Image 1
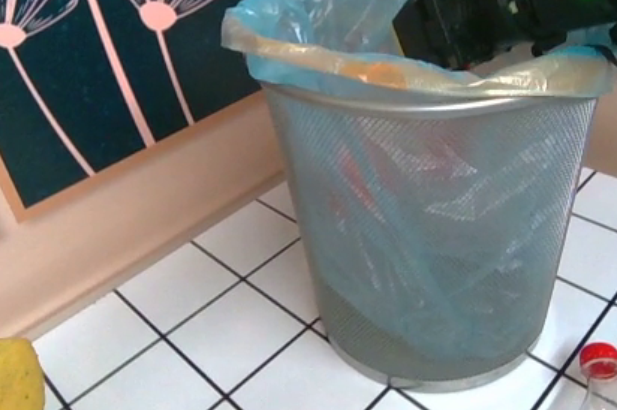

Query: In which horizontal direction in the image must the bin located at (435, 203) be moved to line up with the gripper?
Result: left
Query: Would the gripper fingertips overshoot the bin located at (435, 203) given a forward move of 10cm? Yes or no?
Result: No
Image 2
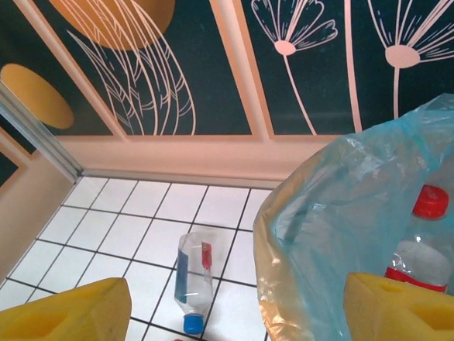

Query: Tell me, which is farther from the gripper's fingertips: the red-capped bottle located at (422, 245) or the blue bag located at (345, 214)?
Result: red-capped bottle
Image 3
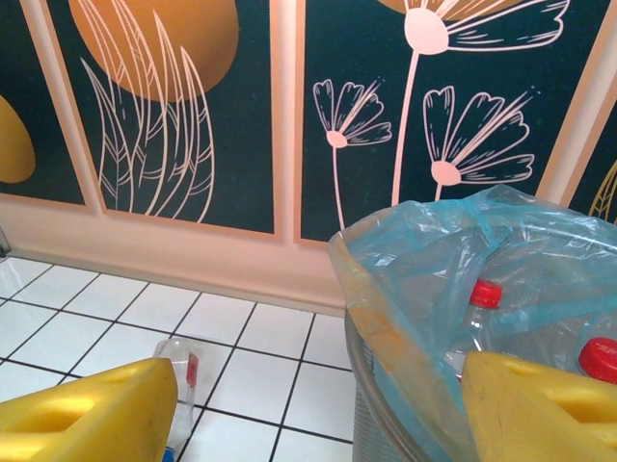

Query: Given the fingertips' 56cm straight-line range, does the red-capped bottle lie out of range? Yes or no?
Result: No
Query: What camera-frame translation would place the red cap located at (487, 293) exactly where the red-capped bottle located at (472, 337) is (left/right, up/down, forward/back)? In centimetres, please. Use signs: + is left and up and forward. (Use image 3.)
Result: [0.4, -4.3, 1.8]
